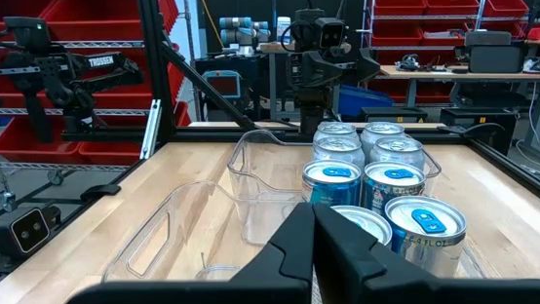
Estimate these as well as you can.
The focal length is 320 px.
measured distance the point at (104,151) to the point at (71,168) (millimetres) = 273
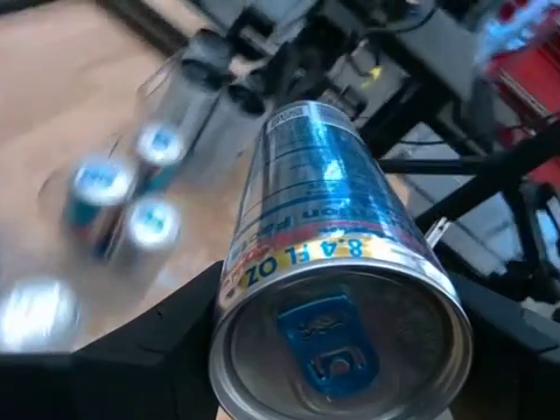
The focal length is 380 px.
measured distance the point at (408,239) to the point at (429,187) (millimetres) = 783
